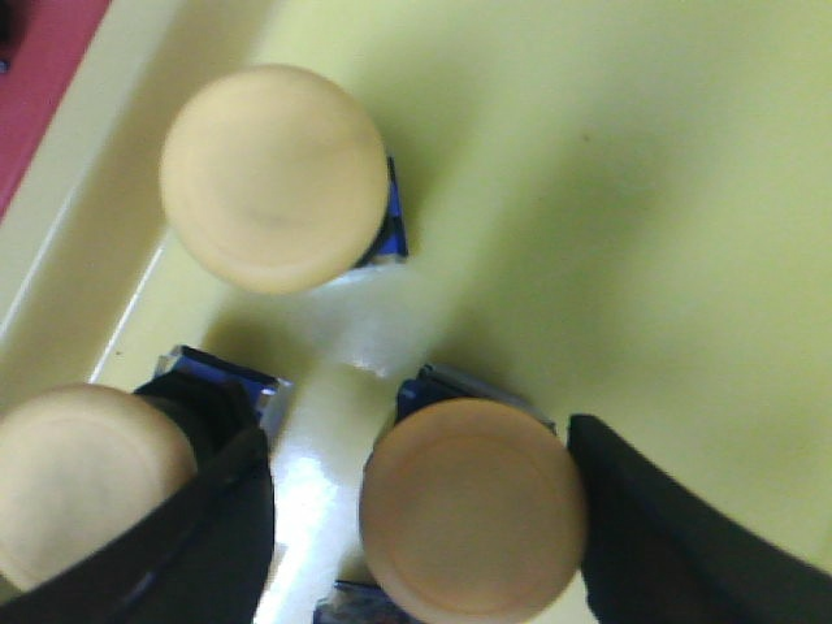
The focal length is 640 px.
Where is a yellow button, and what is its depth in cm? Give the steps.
Position in the image: (273, 174)
Endpoints: (194, 97), (356, 259)
Size in pixels = sqrt((356 - 194)^2 + (259 - 97)^2) = 229 px
Physical size: about 3.9 cm
Distance from the camera = focal length * physical size / size in pixels = 640 * 3.9 / 229 = 10.9 cm
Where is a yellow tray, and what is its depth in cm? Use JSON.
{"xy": [614, 165], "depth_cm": 18.0}
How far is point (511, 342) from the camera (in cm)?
18.1
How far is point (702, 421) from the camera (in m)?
0.179
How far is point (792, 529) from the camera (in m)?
0.177
